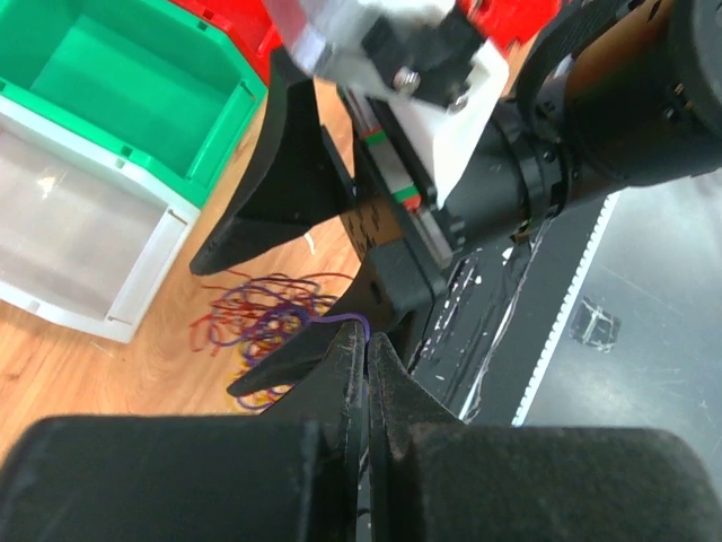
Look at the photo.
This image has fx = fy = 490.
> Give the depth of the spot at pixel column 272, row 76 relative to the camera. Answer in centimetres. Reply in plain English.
From the lens, the spot at pixel column 272, row 76 is about 17.9 cm away.
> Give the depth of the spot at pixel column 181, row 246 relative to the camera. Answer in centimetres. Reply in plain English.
From the lens, the spot at pixel column 181, row 246 is about 39.4 cm away.
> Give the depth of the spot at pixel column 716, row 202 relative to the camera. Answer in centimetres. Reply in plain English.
From the lens, the spot at pixel column 716, row 202 is about 57.9 cm away.
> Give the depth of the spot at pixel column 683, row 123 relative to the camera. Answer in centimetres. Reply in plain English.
From the lens, the spot at pixel column 683, row 123 is about 12.7 cm away.
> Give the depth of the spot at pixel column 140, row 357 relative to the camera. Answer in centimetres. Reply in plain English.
From the lens, the spot at pixel column 140, row 357 is about 40.7 cm away.
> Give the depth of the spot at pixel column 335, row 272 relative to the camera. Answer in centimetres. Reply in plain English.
From the lens, the spot at pixel column 335, row 272 is about 45.3 cm away.
